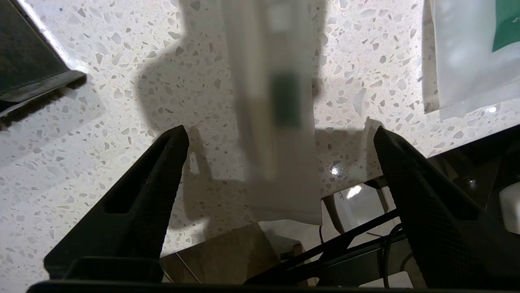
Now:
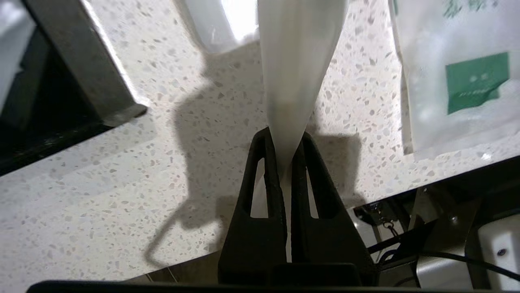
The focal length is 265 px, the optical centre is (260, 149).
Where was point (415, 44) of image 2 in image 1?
out of view
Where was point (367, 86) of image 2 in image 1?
[376, 21]
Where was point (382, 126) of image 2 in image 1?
[396, 78]
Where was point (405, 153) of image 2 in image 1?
[426, 111]
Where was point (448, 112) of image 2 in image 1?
[493, 49]
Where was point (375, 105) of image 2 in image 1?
[387, 49]
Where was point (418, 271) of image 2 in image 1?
hidden
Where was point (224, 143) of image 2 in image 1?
[192, 115]
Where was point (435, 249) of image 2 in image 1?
hidden
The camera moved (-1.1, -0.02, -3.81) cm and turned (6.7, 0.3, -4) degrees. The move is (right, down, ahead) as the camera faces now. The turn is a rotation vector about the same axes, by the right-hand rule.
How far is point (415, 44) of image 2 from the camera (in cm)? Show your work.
Match in image 1: out of view, so can't triangulate
Depth by eye ≈ 14.5 cm
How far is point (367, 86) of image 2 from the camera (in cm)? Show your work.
Match in image 1: (376, 21)
Lens distortion: small
Without the rotation = (376, 21) rotated by (-6.7, -0.3, 4) degrees = (376, 65)
Disparity in y = 65 - 86 = -21 px
Pixels from centre = 65 - 149 = -84 px
Depth = (focal length · move down - pixels from centre · move ahead) / disparity = (265 · (-0.02) - (-84) · (-3.81)) / (-21) = (-5.3 - 320.04) / (-21) = -325.34 / (-21) = 15.5 cm
